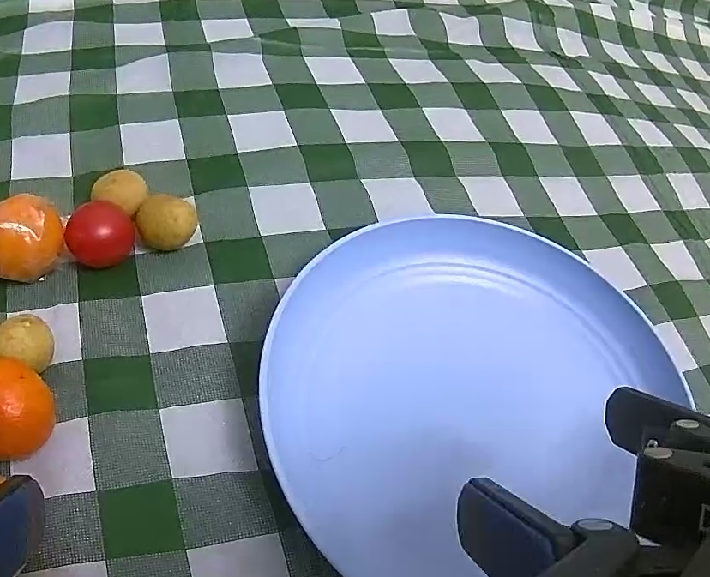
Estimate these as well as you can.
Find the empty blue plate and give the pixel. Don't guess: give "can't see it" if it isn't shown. <454, 375>
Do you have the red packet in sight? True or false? false
